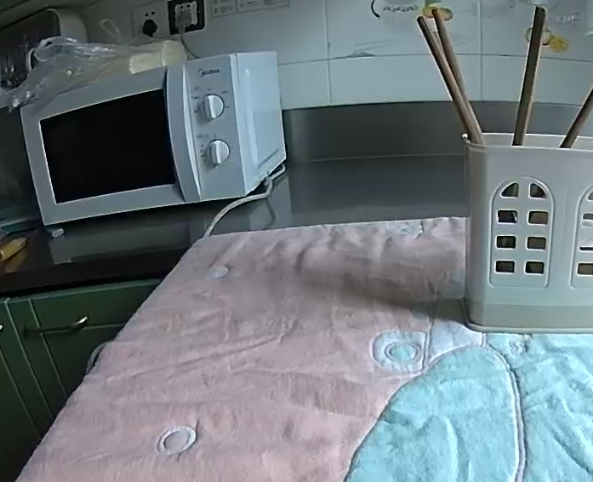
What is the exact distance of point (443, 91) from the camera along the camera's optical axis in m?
1.10

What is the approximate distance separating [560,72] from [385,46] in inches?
15.28

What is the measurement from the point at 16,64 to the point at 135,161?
48.8 centimetres

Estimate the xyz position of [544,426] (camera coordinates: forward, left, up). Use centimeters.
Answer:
(26.7, -14.4, -10.5)

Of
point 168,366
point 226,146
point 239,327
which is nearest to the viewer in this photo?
point 168,366

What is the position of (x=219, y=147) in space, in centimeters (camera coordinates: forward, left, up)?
(84.0, 12.6, 15.3)

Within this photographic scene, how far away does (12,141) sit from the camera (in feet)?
3.33

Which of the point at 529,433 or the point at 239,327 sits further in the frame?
the point at 239,327

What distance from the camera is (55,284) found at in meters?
0.78

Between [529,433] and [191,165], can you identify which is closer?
[529,433]

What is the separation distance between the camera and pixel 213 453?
290 mm

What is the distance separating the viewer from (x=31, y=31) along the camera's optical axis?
3.297 ft

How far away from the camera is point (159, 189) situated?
2.909 ft

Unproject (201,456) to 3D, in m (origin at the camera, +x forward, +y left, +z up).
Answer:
(0.288, 0.060, -0.122)

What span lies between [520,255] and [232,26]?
0.97m

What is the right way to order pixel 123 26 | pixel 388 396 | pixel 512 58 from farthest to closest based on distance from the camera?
1. pixel 123 26
2. pixel 512 58
3. pixel 388 396

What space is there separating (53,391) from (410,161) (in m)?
0.82

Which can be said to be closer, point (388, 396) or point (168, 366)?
point (388, 396)

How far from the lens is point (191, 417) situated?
0.33 meters

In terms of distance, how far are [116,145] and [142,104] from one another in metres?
0.09

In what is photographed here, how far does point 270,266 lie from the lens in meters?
0.55

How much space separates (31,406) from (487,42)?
1180 millimetres

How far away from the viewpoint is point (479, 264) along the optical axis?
0.37 metres
